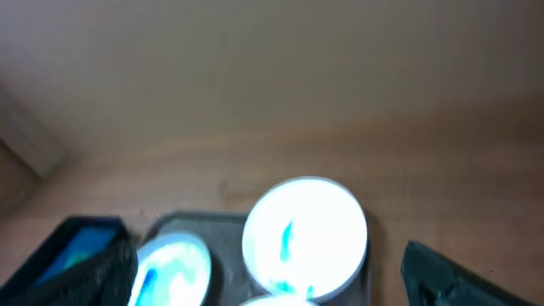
Is the grey tray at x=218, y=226 less than 29 cm from the gripper's fingertips?
A: No B: Yes
=> A
